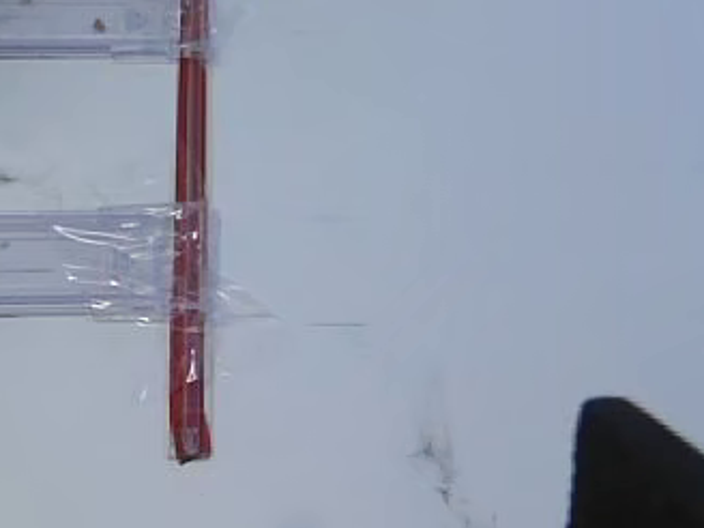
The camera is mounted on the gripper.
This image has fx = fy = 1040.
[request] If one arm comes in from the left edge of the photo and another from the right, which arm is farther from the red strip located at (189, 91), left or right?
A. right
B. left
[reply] A
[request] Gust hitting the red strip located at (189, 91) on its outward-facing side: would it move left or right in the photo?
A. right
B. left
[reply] A
